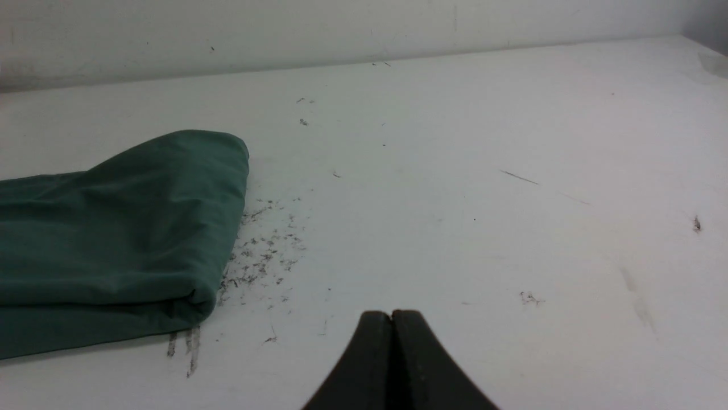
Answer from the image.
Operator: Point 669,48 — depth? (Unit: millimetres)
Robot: ~705 mm
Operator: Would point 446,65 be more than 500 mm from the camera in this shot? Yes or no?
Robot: yes
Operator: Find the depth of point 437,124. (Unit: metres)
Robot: ~0.552 m
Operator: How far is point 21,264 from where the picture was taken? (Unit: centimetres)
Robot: ~34.6 cm
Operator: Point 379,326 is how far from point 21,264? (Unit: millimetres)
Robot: ~339 mm
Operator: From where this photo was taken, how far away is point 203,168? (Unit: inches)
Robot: ~16.2 in
